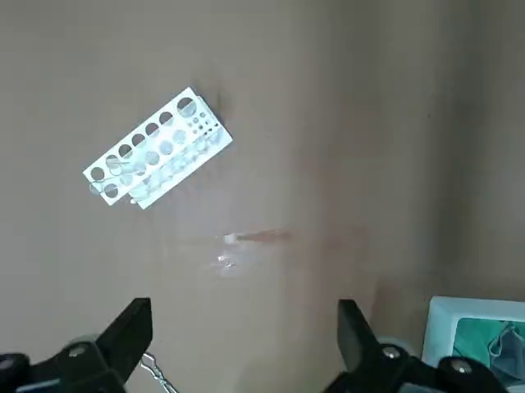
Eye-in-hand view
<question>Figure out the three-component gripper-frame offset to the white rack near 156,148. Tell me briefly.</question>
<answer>It needs 17 cm left, 9 cm up and 36 cm forward.</answer>
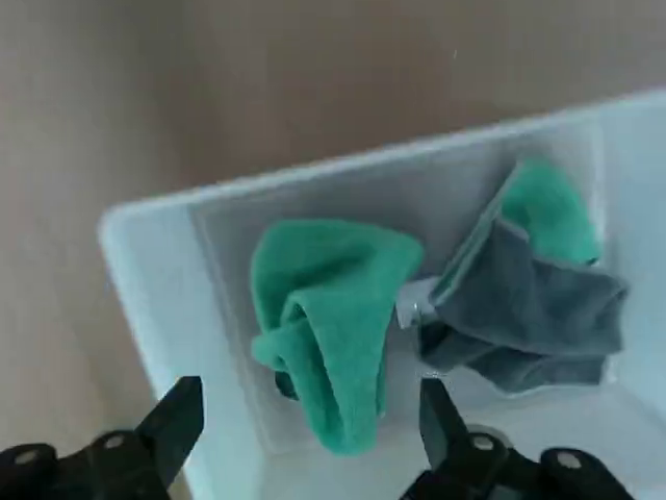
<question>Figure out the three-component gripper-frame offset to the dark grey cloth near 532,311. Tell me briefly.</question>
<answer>It needs 13 cm right, 0 cm up and 11 cm forward.</answer>
